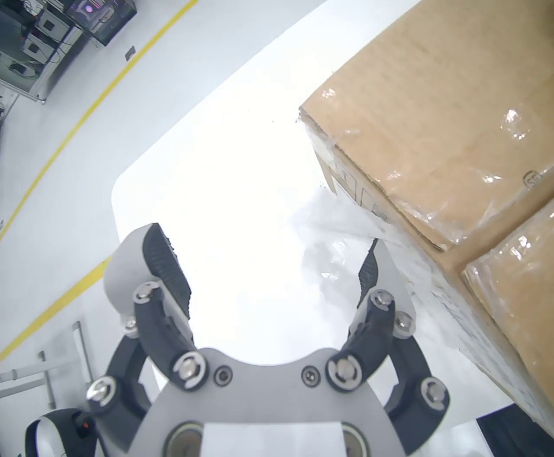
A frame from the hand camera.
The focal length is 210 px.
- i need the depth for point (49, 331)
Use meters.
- around 1.583m
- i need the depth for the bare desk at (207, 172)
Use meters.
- around 0.369m
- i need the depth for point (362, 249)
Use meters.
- around 0.258m
